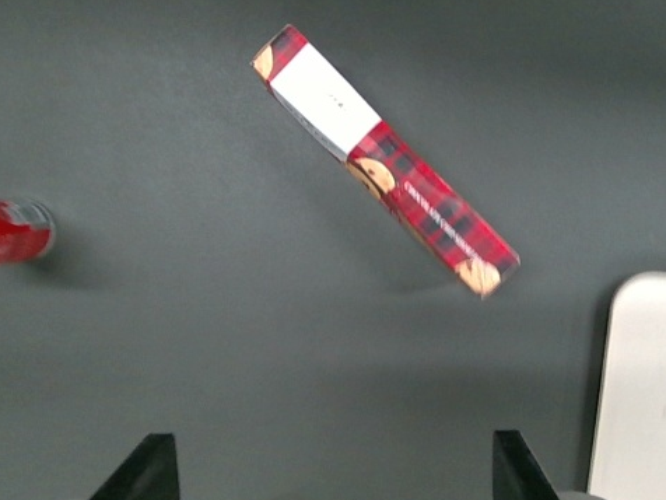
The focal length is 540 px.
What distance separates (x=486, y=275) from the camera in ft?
1.316

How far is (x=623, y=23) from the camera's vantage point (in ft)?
1.477

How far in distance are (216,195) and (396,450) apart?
281 millimetres

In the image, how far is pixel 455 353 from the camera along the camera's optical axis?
48.4 cm

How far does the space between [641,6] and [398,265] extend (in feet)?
1.000

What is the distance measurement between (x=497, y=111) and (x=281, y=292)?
24.3 cm

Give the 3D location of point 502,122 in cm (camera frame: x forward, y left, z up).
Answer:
(46.0, -14.7, 11.0)

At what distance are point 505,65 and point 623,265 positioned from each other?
0.207m

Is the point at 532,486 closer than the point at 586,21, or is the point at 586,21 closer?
the point at 532,486

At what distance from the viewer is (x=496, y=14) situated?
450 mm

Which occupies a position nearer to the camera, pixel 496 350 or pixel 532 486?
pixel 532 486

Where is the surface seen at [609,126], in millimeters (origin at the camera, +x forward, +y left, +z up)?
(460, -242, 108)

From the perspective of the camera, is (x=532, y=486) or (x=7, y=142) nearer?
(x=532, y=486)

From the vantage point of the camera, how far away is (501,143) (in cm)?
46.2

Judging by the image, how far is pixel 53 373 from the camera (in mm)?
491

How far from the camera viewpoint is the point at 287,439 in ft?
1.625

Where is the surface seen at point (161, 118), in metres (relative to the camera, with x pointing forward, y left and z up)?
(0.463, 0.142, 0.109)

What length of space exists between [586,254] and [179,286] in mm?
361

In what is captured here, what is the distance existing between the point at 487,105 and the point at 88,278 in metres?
0.373

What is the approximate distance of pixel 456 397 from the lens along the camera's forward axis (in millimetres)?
489

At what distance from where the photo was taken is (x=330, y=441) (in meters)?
0.495
